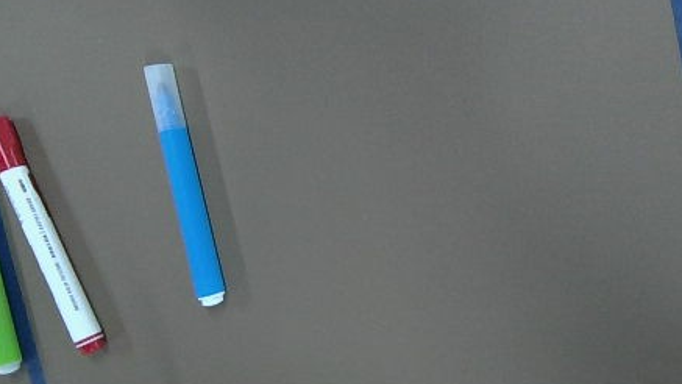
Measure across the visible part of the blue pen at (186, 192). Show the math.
Physical size ≈ 13.3 cm
Endpoints: (157, 65), (213, 305)
Size in the image = √((213 − 157)² + (305 − 65)²) = 246 px
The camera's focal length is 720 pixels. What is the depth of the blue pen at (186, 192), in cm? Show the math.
Depth = focal length × physical size ÷ size in the image = 720 × 13.3 ÷ 246 = 38.9 cm
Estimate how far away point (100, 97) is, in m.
0.41
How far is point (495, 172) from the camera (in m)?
0.37
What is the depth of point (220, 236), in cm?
39.9
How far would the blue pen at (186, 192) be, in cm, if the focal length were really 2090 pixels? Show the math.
Depth = focal length × physical size ÷ size in the image = 2090 × 13.3 ÷ 246 = 113.0 cm
